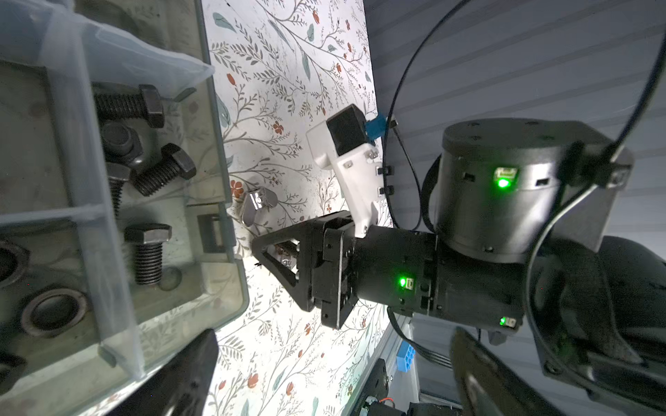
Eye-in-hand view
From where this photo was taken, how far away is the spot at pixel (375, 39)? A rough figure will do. 0.56 metres
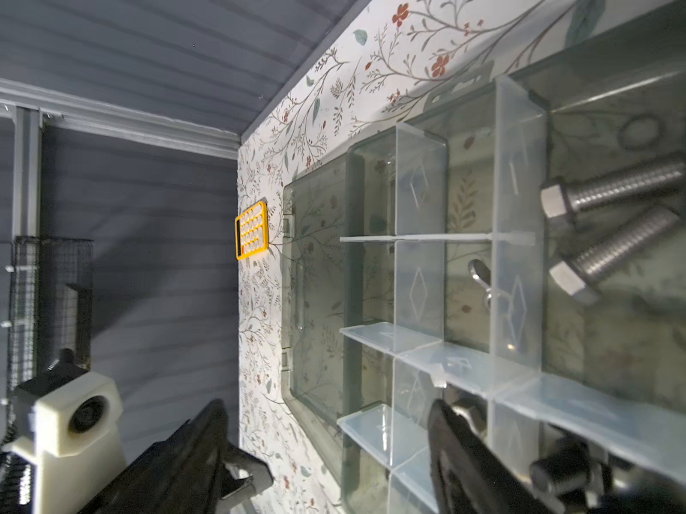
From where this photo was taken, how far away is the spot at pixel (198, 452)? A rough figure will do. 0.07 metres
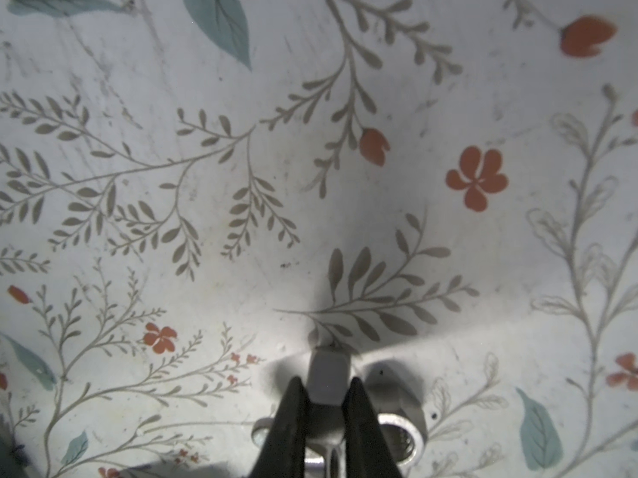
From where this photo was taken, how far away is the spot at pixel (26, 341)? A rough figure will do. 0.13 metres
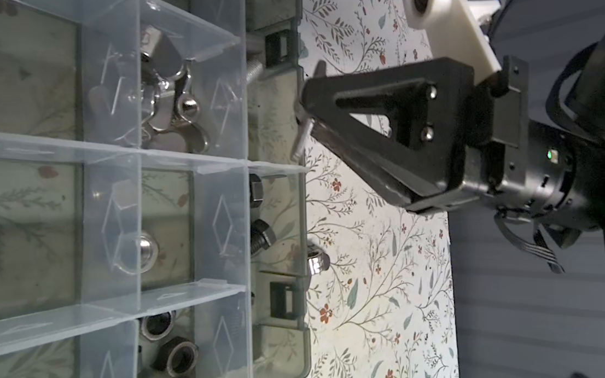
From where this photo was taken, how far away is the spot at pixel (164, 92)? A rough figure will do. 0.25 metres
